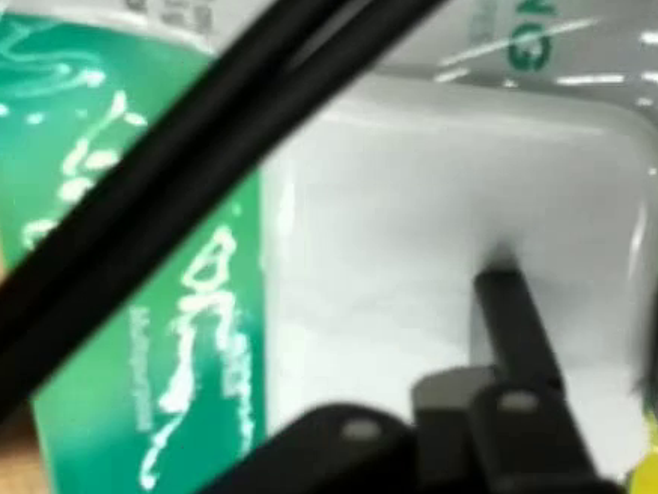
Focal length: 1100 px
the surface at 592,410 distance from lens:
0.170 m
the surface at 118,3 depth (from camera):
0.149 m
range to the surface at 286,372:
0.176 m
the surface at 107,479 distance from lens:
0.187 m
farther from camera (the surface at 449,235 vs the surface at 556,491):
the surface at 449,235
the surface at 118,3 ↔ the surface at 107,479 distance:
0.081 m
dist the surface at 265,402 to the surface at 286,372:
0.008 m
